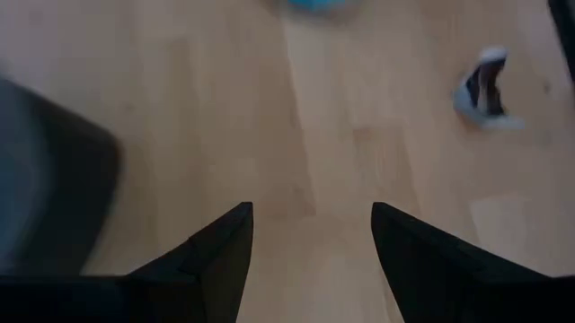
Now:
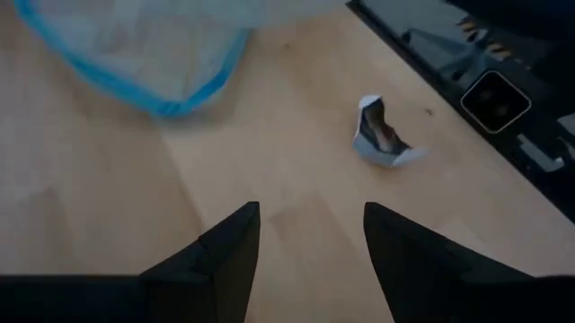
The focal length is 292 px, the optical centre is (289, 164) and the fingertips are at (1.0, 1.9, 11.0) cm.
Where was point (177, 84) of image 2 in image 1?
out of view
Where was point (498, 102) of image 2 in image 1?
out of view
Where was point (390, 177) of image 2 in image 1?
[476, 137]
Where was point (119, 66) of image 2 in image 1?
out of view
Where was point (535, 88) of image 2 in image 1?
out of view
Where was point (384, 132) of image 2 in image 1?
[489, 93]
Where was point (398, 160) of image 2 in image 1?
[489, 124]
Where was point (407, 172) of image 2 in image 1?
[492, 138]
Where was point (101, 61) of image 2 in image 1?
out of view
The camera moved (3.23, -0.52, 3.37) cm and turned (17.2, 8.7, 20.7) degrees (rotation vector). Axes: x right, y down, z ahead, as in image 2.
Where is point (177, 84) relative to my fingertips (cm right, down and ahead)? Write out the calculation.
Match in image 1: out of view, so can't triangulate
Estimated depth ~ 25.8 cm
Right of the camera = (x - centre x) * depth / focal length = (177 - 289) * 25.8 / 292 = -9.9 cm
Down from the camera = (y - centre y) * depth / focal length = (84 - 164) * 25.8 / 292 = -7.1 cm
Offset = (right, down, depth) - fingertips = (-9.9, -7.1, 25.8) - (1.0, 1.9, 11.0) = (-10.9, -9.0, 14.8) cm
Between the fingers? no
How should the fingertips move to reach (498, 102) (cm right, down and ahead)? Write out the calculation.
Match in image 1: out of view, so can't triangulate
Estimated depth ~ 23.6 cm
Right of the camera ~ 17.1 cm
Down from the camera ~ -5.0 cm
Offset = (right, down, depth) - fingertips = (17.1, -5.0, 23.6) - (1.0, 1.9, 11.0) = (16.1, -6.9, 12.6) cm
Between the fingers? no
